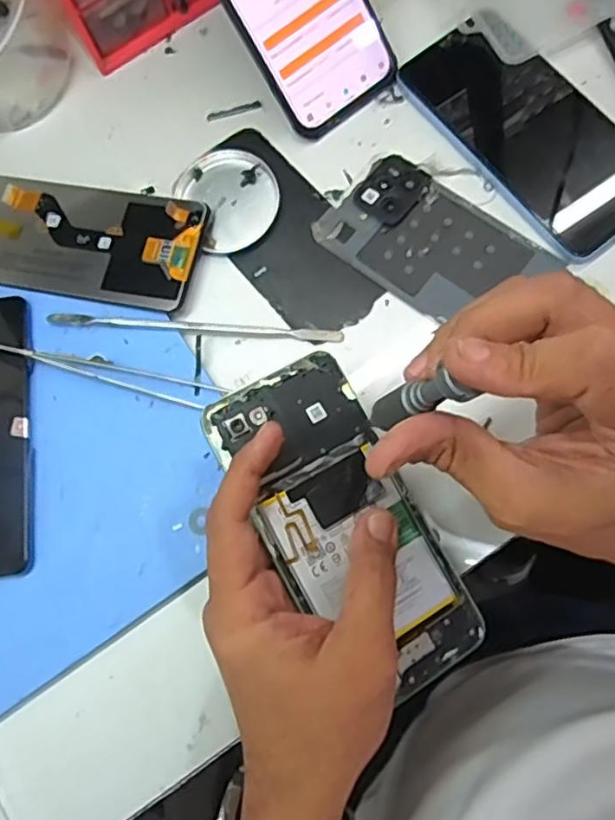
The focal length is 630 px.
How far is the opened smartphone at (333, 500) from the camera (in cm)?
30.5
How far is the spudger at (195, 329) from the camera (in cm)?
36.5
